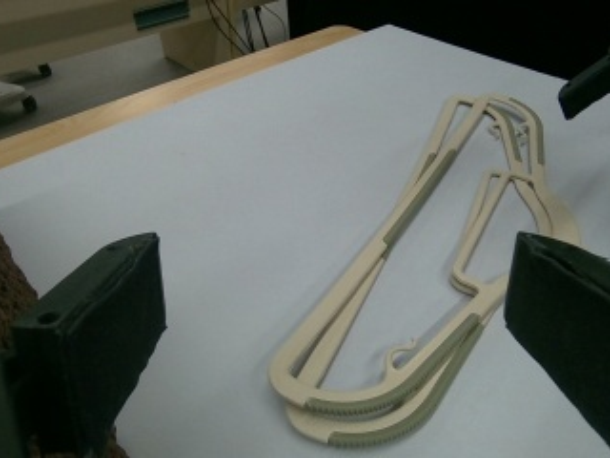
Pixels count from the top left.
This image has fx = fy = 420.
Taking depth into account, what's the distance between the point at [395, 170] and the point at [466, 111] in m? about 0.151 metres
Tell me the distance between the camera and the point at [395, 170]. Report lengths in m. about 0.384 metres
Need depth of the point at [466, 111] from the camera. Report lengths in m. about 0.469 metres
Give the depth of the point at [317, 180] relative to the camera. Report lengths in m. about 0.371 metres
